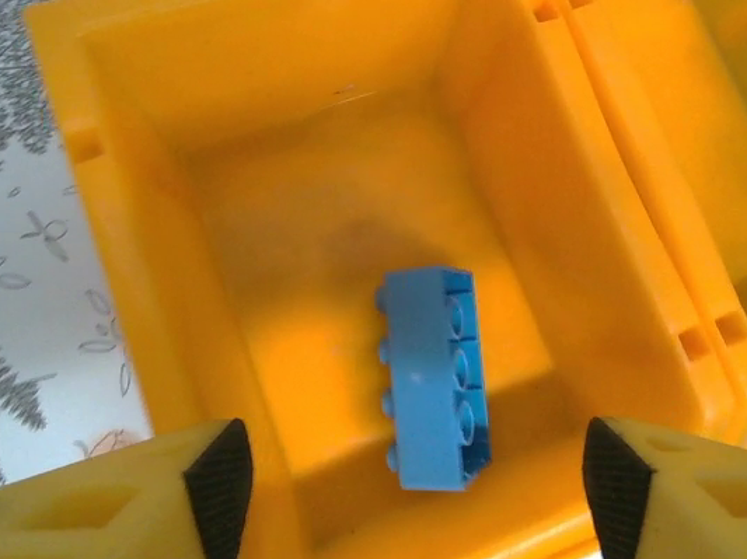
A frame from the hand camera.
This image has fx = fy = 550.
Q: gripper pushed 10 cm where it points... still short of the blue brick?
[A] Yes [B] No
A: B
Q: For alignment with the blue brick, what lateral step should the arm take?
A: right: 0.6 cm
